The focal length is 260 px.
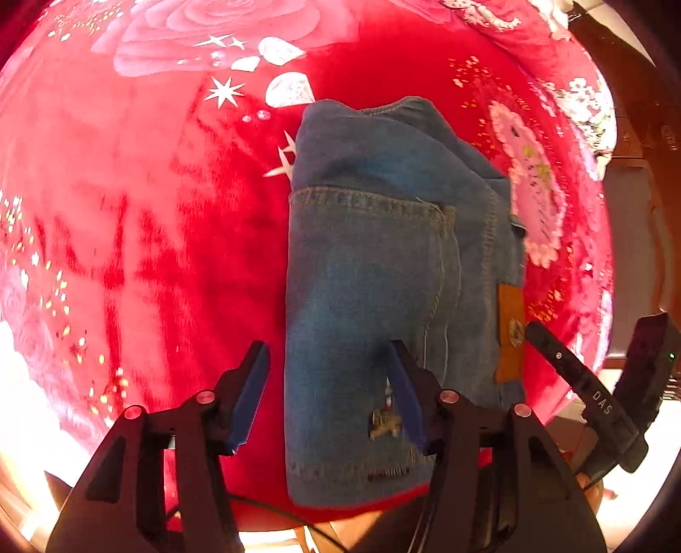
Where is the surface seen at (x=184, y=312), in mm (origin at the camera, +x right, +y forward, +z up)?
(-76, 120, -18)

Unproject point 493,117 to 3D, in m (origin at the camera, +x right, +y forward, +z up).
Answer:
(0.198, 0.224, 0.196)

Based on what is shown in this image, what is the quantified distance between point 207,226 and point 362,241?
0.082 meters

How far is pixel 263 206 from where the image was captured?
137 mm

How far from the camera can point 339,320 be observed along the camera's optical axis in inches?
4.42

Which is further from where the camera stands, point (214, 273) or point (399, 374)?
point (214, 273)

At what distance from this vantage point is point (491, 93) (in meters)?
0.232

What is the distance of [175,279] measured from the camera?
0.394 feet

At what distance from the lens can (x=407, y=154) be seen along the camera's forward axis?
0.122m

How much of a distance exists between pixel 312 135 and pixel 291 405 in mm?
136

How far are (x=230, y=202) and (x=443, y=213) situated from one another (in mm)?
117

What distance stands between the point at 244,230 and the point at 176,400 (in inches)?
4.03

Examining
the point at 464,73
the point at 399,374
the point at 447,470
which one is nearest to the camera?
the point at 447,470

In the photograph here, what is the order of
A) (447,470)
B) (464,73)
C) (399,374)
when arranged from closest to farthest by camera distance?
(447,470), (399,374), (464,73)

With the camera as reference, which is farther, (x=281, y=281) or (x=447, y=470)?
(x=281, y=281)

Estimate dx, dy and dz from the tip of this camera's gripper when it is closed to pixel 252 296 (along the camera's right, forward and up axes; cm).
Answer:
(-4.0, 0.2, 2.6)

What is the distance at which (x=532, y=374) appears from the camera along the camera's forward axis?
22.5 cm

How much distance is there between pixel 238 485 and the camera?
12.1cm

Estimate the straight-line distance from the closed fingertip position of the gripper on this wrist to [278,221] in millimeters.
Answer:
72

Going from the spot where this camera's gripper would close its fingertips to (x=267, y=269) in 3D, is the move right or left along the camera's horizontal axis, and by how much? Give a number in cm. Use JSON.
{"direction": "left", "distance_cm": 3.3}

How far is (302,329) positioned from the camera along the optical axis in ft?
0.373

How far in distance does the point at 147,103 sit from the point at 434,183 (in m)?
0.192

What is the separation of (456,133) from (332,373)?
9.00 inches

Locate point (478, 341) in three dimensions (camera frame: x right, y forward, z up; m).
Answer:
(0.089, 0.135, -0.038)

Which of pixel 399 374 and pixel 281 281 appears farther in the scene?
pixel 281 281

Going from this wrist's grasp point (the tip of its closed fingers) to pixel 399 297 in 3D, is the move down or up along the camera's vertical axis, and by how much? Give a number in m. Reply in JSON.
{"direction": "up", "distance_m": 0.026}

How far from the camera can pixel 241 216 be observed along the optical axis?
133 mm
